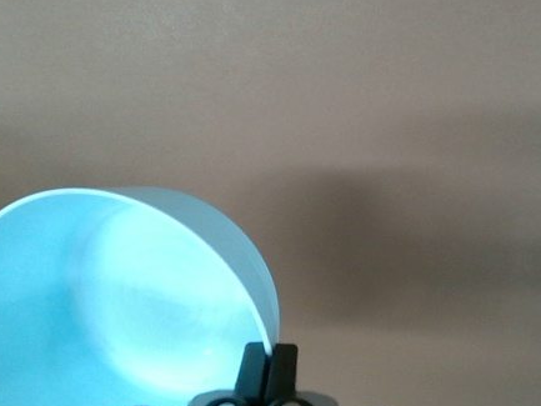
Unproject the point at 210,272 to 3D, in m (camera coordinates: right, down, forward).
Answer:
(-0.024, 0.028, 0.199)

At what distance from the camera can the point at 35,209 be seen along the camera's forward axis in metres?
0.174

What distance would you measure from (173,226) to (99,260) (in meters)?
0.036

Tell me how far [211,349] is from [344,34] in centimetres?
20.9

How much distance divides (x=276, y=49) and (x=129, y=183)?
0.148 meters

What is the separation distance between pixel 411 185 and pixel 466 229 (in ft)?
0.158

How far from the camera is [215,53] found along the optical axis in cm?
32.8

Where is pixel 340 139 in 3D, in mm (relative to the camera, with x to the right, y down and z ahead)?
(48, -43, 324)

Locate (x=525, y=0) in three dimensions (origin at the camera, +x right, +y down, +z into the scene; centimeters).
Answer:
(15.3, -12.2, 27.6)

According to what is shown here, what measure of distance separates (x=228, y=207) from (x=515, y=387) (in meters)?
0.250

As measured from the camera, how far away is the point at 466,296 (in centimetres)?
33.3

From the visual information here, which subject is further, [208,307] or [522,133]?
[522,133]

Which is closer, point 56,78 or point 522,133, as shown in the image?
point 522,133

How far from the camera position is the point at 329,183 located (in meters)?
0.334

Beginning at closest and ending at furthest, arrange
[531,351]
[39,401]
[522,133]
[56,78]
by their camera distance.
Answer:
[39,401]
[522,133]
[531,351]
[56,78]

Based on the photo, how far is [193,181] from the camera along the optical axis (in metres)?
0.357

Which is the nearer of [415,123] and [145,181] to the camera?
[415,123]

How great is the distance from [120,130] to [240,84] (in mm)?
97

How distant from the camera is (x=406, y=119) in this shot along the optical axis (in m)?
0.311

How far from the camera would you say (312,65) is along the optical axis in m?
0.315

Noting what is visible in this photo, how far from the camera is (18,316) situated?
191mm

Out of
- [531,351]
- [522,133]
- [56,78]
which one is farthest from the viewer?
[56,78]

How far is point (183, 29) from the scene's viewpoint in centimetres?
32.9
